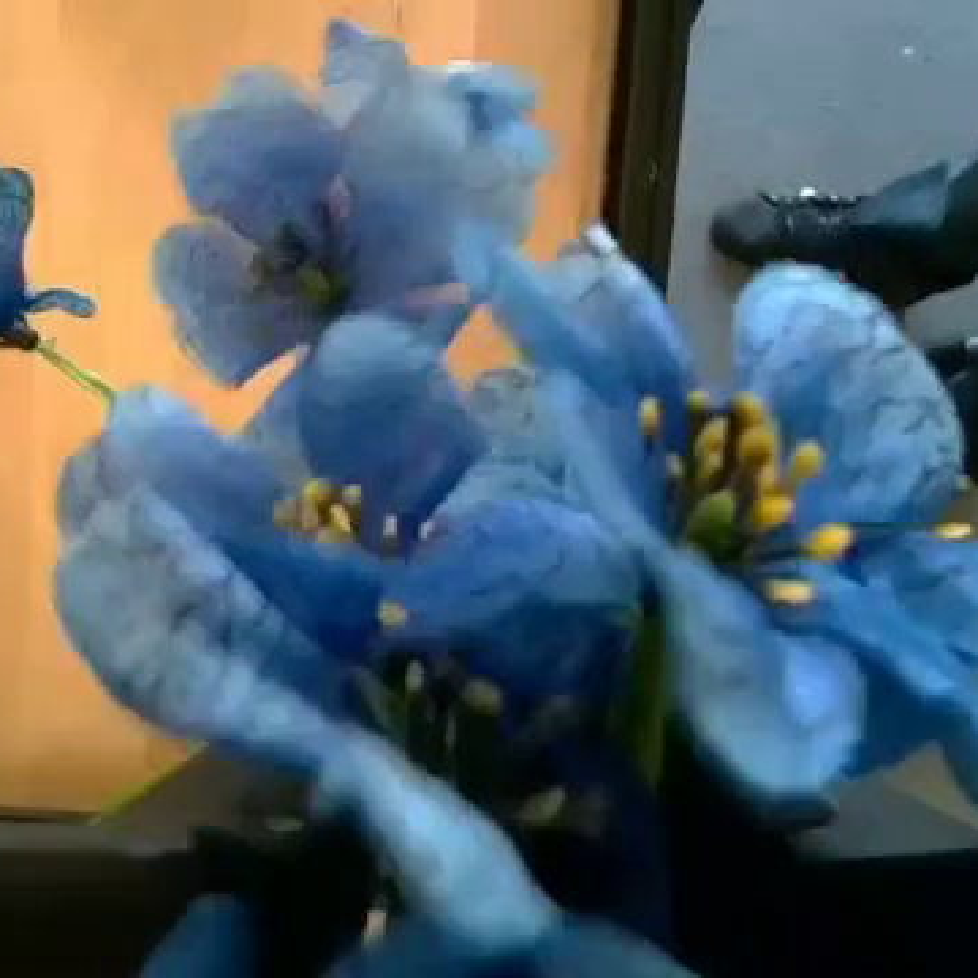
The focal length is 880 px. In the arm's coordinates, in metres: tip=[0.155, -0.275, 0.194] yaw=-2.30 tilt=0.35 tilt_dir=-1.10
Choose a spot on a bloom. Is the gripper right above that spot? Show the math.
Bloom: pixel (835, 607)
Where the gripper would land: (450, 651)
Gap right in the picture ≈ 0.024 m
Gap up in the picture ≈ 0.011 m
Picture right, in the arm's axes = (cos(yaw), sin(yaw)) = (cos(-2.30), sin(-2.30)) = (-0.666, -0.746)
Picture up, in the arm's axes = (-sin(yaw), cos(yaw)) = (0.746, -0.666)
Move = gap right × picture right + gap up × picture up = 0.024 × (-0.666, -0.746) + 0.011 × (0.746, -0.666) = (-0.008, -0.025) m
Target = tip + move = (0.155, -0.275) + (-0.008, -0.025) = (0.147, -0.300) m
Length of the move = √((-0.008)² + (-0.025)²) = 0.026 m
Lined up (within 0.02 m)? 0.026 ≥ 0.02, so no
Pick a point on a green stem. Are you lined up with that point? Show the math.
Green stem: pixel (63, 365)
Where the gripper would land: (450, 651)
Gap right in the picture ≈ -0.087 m
Gap up in the picture ≈ 0.059 m
Picture right, in the arm's axes = (cos(yaw), sin(yaw)) = (cos(-2.30), sin(-2.30)) = (-0.666, -0.746)
Picture up, in the arm's axes = (-sin(yaw), cos(yaw)) = (0.746, -0.666)
Move = gap right × picture right + gap up × picture up = -0.087 × (-0.666, -0.746) + 0.059 × (0.746, -0.666) = (0.102, 0.026) m
Target = tip + move = (0.155, -0.275) + (0.102, 0.026) = (0.257, -0.249) m
Length of the move = √(0.102² + 0.026²) = 0.105 m
Lined up (within 0.02 m)? 0.105 ≥ 0.02, so no
